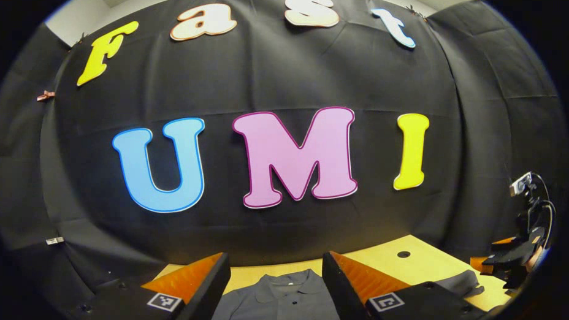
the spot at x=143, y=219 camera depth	534 mm
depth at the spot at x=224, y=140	539 mm
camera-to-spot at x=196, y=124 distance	525 mm
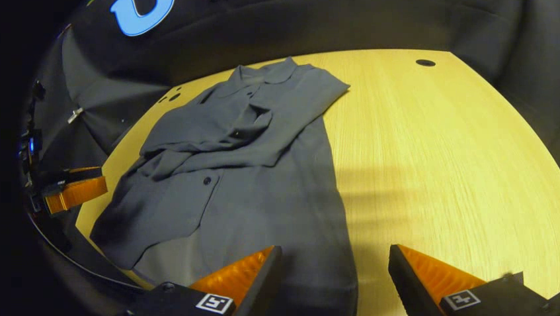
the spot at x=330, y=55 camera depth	596 mm
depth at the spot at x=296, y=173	278 mm
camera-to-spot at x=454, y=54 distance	456 mm
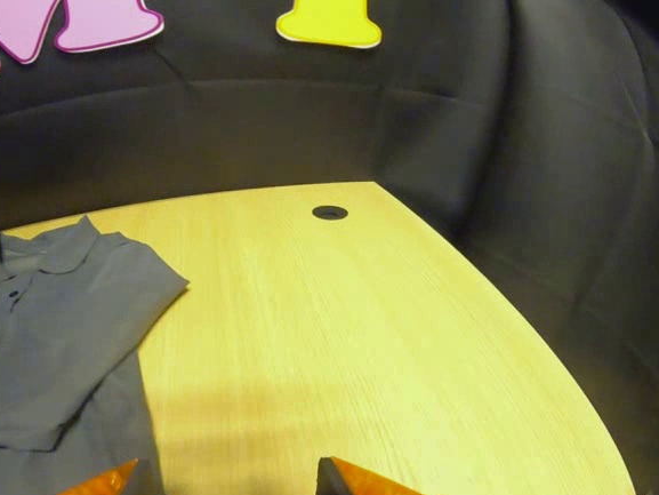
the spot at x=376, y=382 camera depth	274 mm
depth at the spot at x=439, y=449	216 mm
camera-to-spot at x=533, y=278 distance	610 mm
